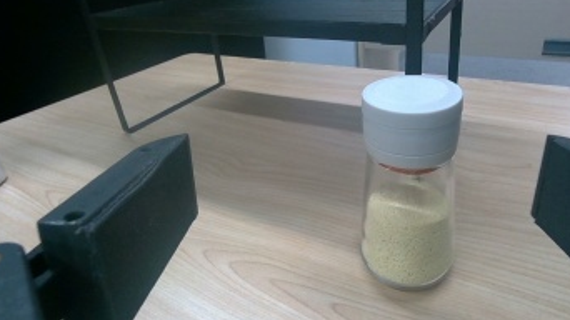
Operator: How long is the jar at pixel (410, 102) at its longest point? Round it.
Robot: It measures roughly 0.15 meters.
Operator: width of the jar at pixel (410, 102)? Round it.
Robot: I'd say 0.06 meters.
